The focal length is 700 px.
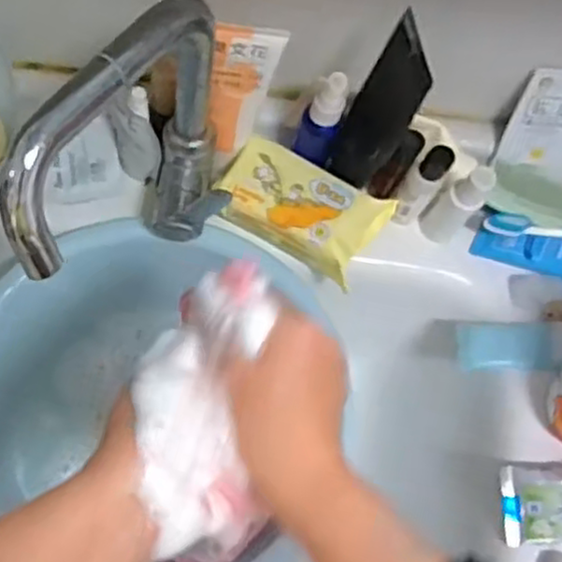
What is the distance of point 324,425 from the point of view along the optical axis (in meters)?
0.338

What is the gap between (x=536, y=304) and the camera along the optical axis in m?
0.622

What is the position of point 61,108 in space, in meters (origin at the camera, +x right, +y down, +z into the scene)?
(-0.113, -0.088, 0.360)

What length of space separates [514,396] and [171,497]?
36.5 centimetres

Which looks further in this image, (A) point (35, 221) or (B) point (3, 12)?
(B) point (3, 12)

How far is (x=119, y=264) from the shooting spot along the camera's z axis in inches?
23.40

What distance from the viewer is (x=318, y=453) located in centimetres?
33.1

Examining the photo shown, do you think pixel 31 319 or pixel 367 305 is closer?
pixel 31 319

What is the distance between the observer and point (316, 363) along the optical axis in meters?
0.346

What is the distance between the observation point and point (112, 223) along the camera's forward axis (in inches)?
22.97

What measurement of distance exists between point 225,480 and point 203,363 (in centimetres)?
6.1

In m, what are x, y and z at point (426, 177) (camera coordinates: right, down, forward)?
(0.101, -0.072, 0.565)

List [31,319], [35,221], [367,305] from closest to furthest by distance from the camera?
[35,221]
[31,319]
[367,305]

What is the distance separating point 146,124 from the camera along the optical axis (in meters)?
0.555

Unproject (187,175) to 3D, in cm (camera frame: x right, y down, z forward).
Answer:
(-7.4, -7.9, 54.9)

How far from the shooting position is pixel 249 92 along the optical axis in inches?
20.56

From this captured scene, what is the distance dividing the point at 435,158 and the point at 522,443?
230mm

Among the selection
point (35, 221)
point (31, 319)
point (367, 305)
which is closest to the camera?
point (35, 221)

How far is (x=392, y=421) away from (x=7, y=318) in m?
0.341

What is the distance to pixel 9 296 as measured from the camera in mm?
550

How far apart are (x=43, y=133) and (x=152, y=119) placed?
192 millimetres
